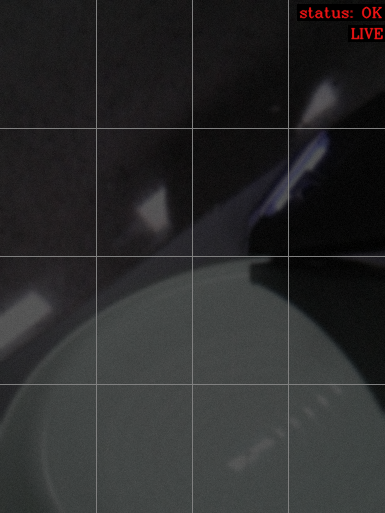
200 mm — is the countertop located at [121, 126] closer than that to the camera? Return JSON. {"answer": false}
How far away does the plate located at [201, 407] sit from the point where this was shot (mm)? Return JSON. {"answer_mm": 147}
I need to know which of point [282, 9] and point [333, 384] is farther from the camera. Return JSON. {"answer": "point [282, 9]"}
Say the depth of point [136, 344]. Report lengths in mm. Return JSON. {"answer_mm": 139}
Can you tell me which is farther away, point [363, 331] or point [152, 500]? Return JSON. {"answer": "point [152, 500]"}
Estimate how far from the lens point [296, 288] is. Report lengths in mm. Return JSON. {"answer_mm": 87}
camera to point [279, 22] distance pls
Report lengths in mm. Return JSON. {"answer_mm": 218}
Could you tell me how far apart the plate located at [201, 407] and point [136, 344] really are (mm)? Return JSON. {"answer_mm": 35}
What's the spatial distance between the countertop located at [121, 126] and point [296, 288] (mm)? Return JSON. {"answer_mm": 200}
